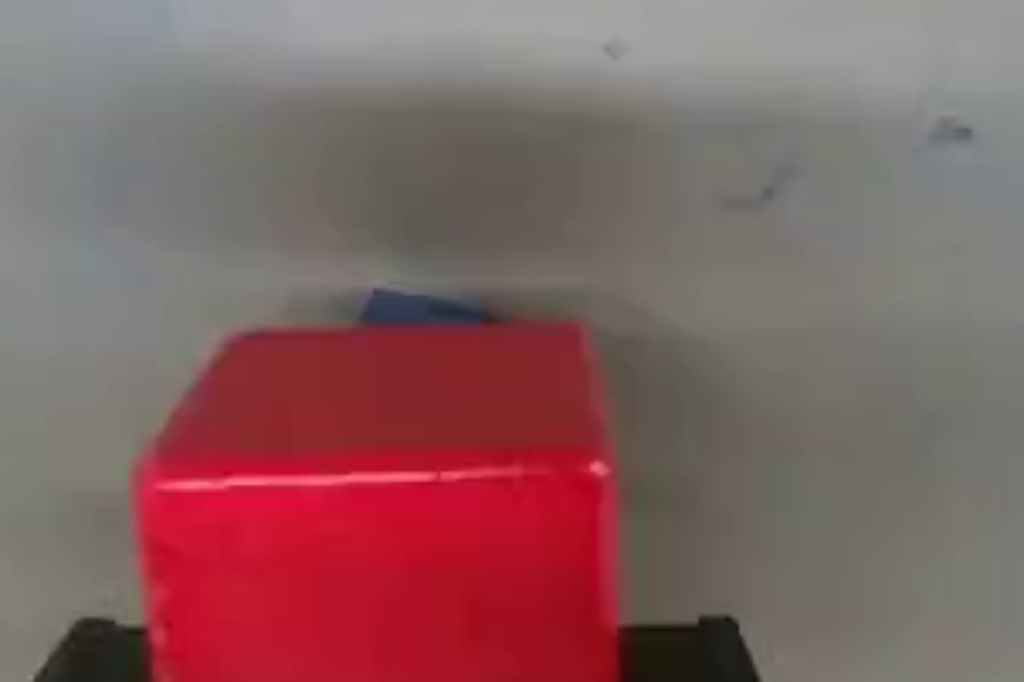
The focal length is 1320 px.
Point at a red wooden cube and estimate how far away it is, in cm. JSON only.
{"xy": [374, 581], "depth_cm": 12.0}
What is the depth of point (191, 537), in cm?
12.0
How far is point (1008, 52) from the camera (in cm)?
22.7
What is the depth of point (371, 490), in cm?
11.8
